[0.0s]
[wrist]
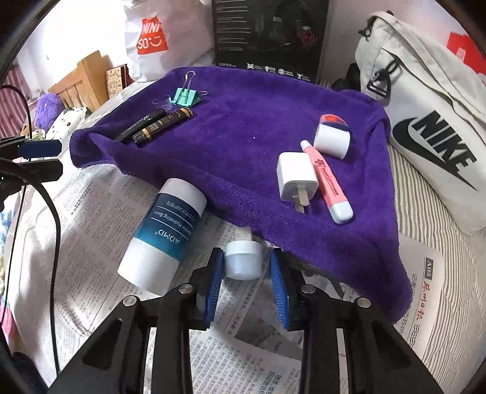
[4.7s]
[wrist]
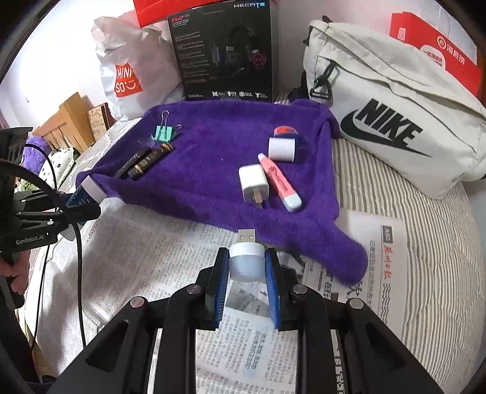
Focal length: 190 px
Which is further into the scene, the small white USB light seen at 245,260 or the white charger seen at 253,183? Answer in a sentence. The white charger is further.
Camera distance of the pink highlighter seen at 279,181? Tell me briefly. Around 19.4 cm.
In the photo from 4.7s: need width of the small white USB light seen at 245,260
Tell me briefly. About 2.0 cm, judging by the image.
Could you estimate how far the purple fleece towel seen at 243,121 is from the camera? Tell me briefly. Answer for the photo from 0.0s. Close to 19.9 cm.
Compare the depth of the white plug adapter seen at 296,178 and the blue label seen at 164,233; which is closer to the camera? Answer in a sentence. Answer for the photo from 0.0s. The closer one is the blue label.
